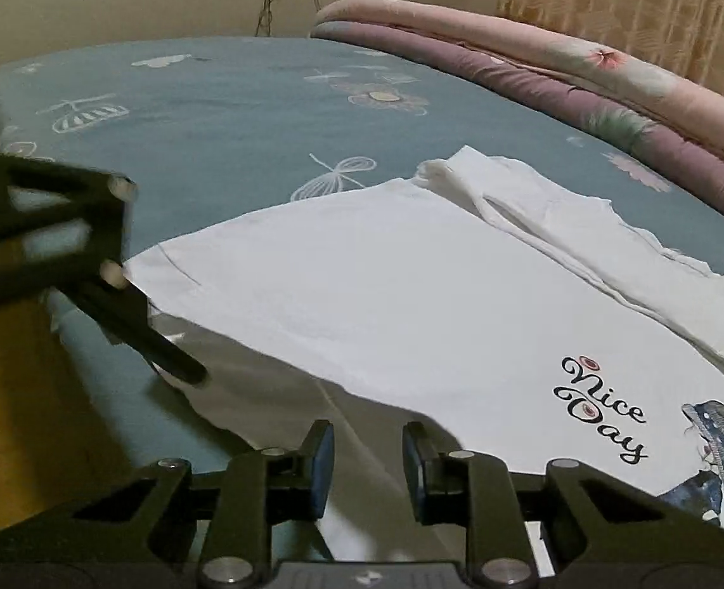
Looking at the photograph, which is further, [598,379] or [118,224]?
[598,379]

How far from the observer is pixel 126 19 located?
1.360 meters

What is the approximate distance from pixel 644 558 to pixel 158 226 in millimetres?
342

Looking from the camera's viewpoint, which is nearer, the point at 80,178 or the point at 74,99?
the point at 80,178

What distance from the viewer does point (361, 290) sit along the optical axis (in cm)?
29.0

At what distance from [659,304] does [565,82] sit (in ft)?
2.623

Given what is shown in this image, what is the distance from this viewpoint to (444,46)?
1120mm

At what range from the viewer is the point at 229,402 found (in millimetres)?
210

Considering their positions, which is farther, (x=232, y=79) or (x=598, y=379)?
(x=232, y=79)

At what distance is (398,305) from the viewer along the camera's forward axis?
0.933ft

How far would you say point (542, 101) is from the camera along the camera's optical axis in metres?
0.956

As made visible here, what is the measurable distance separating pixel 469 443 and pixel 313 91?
62.9cm

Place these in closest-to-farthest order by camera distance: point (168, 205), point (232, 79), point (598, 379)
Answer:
point (598, 379) → point (168, 205) → point (232, 79)

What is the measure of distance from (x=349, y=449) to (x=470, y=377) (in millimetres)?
82

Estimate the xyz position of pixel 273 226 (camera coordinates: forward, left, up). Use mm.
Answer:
(336, 64, 50)

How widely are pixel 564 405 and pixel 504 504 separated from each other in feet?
0.615

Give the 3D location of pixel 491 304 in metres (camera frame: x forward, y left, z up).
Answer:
(0.303, -0.085, -0.006)

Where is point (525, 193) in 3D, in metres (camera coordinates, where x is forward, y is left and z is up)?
(0.474, -0.173, 0.109)

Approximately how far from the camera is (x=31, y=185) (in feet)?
0.389

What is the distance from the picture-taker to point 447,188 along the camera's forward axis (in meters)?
0.430

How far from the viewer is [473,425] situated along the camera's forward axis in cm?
21.8

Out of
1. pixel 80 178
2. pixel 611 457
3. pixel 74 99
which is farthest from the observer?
pixel 74 99

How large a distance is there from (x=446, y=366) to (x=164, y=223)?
22.7 centimetres
